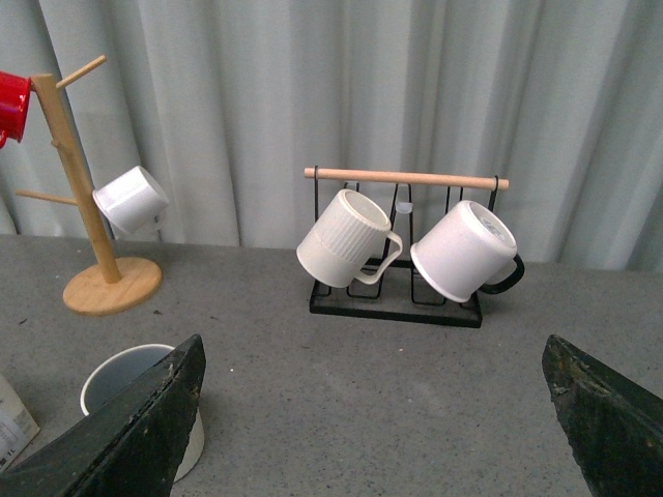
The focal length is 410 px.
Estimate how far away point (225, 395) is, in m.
0.436
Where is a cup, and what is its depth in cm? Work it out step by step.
Position in the image: (353, 228)
Edge pixels: (323, 283), (380, 208)
Span in pixels = √((380 − 323)² + (283 − 208)²) = 94 px
True span ≈ 11.3 cm
Depth = focal length × true span / span in pixels = 410 × 11.3 / 94 = 49.3 cm
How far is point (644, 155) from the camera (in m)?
0.566
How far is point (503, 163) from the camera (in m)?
0.626
